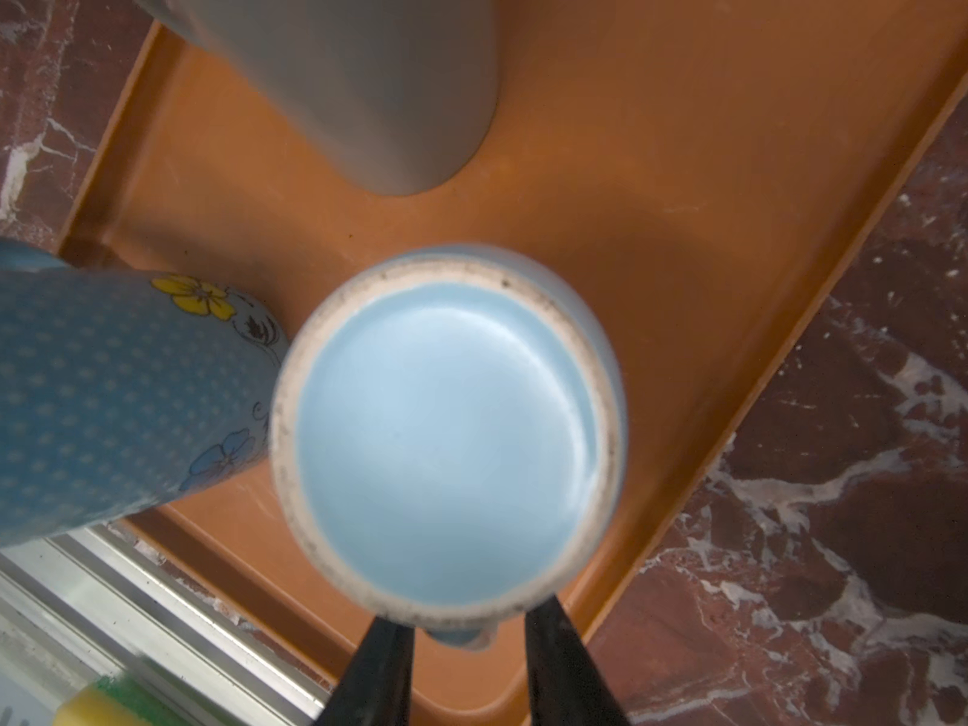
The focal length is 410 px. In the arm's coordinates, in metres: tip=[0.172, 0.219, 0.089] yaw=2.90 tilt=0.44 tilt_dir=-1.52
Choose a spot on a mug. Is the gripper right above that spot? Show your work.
Mug: at (87, 386)
Spot straight below the gripper: (486, 483)
Gap right in the picture ~ -0.092 m
Gap up in the picture ~ 0.045 m
Picture right, in the arm's axes = (cos(yaw), sin(yaw)) = (cos(2.90), sin(2.90)) = (-0.971, 0.239)
Picture up, in the arm's axes = (-sin(yaw), cos(yaw)) = (-0.239, -0.971)
Move = gap right * picture right + gap up * picture up = -0.092 * (-0.971, 0.239) + 0.045 * (-0.239, -0.971) = (0.079, -0.066) m
New position = tip + move = (0.172, 0.219) + (0.079, -0.066) = (0.251, 0.153) m
Length of the move = sqrt(0.079**2 + (-0.066)**2) = 0.103 m
Lined up (within 0.02 m)? 0.103 >= 0.02, so no
